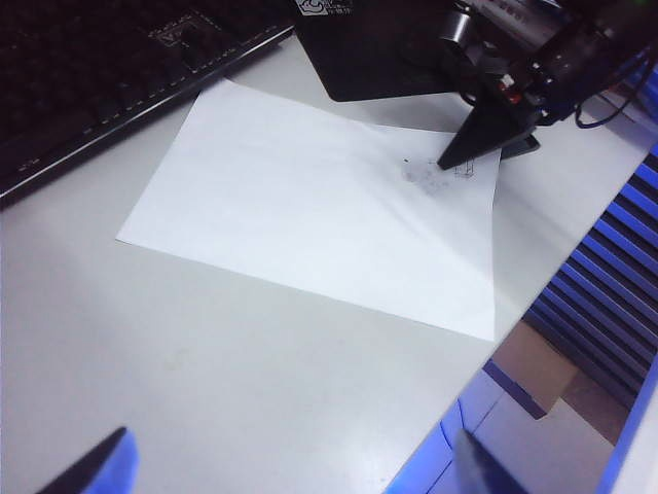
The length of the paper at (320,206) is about 11.6 inches.
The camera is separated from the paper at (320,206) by 15.8 inches.
